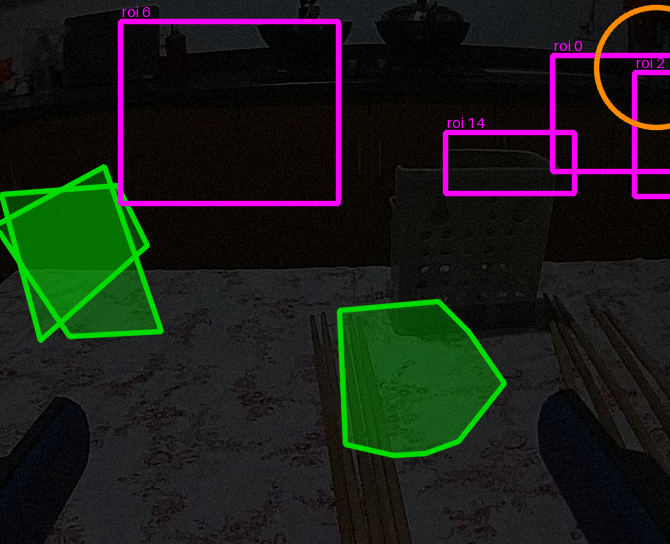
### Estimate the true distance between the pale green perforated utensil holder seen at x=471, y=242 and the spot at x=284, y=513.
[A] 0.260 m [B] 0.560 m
[A] 0.260 m

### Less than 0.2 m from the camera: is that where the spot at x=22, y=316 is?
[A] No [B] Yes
[A] No

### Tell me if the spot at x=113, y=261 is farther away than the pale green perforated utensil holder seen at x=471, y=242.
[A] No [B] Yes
[B] Yes

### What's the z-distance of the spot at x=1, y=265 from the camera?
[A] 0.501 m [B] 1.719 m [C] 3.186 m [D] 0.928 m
[B] 1.719 m

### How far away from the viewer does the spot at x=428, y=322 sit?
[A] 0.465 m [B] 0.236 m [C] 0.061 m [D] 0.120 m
[A] 0.465 m

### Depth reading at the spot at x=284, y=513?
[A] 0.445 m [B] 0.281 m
[B] 0.281 m

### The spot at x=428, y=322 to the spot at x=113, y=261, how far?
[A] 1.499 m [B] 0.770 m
[A] 1.499 m

